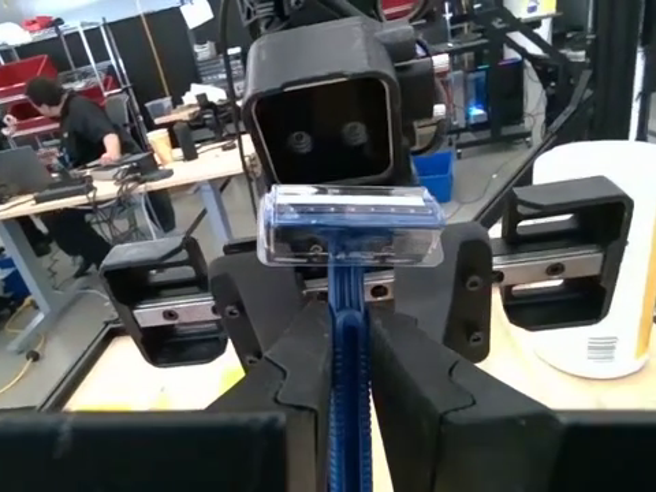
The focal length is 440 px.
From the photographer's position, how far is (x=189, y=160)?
2.133 meters

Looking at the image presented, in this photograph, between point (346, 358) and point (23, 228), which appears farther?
point (23, 228)

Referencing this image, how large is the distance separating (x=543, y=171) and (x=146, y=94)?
461.2 cm

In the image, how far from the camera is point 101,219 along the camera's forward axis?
9.656 feet

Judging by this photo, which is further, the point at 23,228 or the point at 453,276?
the point at 23,228

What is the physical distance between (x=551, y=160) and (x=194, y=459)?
0.461 metres

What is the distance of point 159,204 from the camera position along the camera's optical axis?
291.0cm

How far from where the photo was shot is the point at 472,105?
394.5 centimetres

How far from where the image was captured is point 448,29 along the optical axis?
366.0 centimetres

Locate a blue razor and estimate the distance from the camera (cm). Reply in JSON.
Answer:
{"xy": [350, 224], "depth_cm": 9.5}

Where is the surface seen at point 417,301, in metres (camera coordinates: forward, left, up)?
(0.140, -0.028, -0.017)

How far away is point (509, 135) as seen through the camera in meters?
3.876

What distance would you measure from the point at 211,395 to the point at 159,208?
262.4 centimetres

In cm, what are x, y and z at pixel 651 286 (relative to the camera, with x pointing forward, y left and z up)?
(40.6, -29.0, -3.6)

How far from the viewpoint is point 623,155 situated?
40.5 centimetres

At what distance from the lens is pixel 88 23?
406.1 cm

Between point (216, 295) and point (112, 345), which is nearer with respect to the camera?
point (216, 295)

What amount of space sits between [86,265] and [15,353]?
32.37 inches
